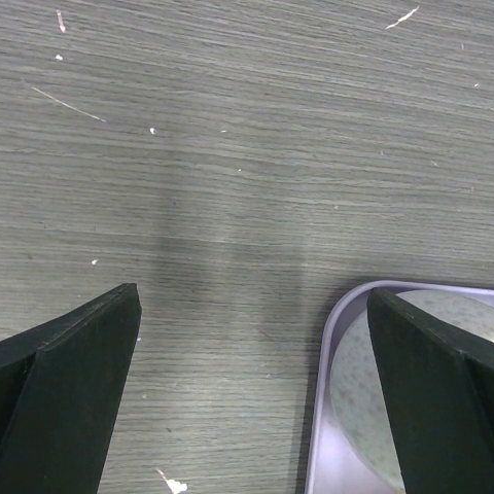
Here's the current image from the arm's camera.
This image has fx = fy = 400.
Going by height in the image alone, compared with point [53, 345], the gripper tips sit higher.
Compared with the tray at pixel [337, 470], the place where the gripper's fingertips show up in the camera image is higher.
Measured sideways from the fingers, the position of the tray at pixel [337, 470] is 1.9 in right.
